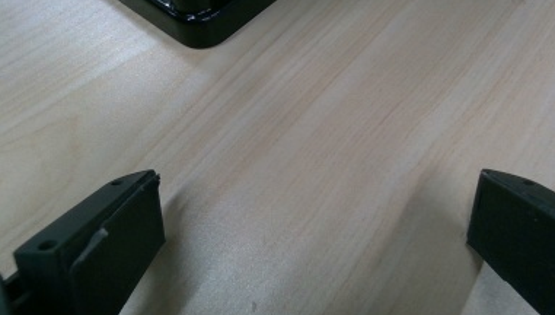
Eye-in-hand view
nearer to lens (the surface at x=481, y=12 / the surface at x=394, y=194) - The surface at x=394, y=194
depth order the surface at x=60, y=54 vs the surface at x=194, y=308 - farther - The surface at x=60, y=54
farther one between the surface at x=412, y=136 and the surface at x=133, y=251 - The surface at x=412, y=136
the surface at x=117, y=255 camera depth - 66 millimetres
